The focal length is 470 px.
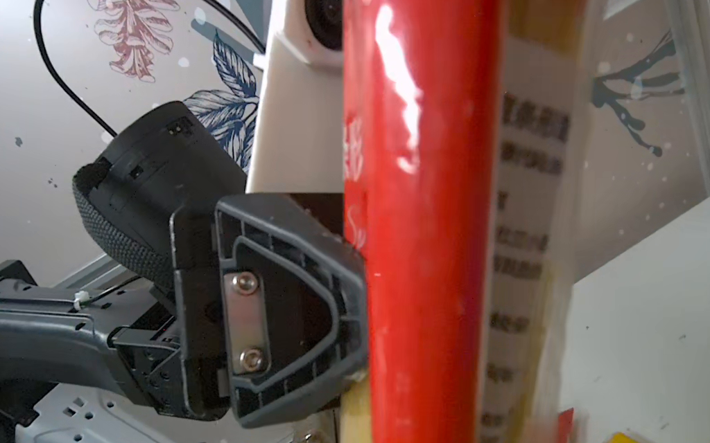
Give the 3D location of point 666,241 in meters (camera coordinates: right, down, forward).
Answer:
(0.463, 0.027, 0.642)

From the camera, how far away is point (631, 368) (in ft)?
1.591

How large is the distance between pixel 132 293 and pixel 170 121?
0.149 meters

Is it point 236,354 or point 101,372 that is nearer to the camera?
point 236,354

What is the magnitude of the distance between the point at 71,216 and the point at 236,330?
61.9cm

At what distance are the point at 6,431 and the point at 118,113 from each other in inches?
14.96

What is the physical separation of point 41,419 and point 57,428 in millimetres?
14

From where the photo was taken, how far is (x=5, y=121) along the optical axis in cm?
63.5

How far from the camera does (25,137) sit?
0.641 m

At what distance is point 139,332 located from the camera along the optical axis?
0.288 metres

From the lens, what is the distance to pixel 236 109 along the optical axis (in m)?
0.656

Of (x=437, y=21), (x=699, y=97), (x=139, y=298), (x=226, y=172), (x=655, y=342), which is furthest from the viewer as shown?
(x=699, y=97)

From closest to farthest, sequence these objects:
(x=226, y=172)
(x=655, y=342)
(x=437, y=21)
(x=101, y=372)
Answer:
(x=437, y=21), (x=226, y=172), (x=101, y=372), (x=655, y=342)

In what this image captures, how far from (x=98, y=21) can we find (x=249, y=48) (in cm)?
16.7

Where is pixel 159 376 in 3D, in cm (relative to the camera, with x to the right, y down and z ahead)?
(-10.8, 8.3, 27.0)

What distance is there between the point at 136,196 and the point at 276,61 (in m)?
0.102

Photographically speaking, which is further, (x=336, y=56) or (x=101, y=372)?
(x=101, y=372)

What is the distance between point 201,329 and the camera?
0.165 meters

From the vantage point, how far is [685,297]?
20.89 inches

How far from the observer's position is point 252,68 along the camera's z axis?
0.649 metres

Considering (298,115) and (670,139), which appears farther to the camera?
(670,139)

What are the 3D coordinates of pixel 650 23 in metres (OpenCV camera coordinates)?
(0.432, -0.268, 0.674)

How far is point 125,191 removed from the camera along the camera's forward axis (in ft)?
0.746
